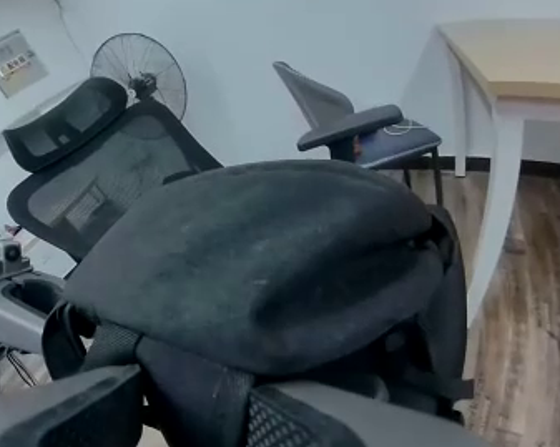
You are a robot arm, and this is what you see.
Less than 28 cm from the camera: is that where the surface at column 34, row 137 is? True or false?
False
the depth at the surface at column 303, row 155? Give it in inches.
The camera is 72.6 in from the surface at column 303, row 155.
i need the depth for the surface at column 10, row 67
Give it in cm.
111.2 cm or so.
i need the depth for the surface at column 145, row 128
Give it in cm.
59.6 cm from the camera.
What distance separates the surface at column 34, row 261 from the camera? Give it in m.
Approximately 1.503 m.
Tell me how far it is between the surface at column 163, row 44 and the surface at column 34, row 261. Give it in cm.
My estimate is 221.7 cm.
